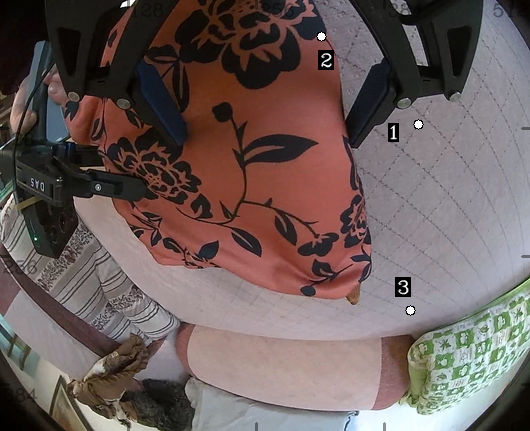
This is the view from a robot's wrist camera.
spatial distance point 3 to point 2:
399 mm
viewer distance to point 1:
113 mm
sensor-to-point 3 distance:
254 mm
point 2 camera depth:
71 mm
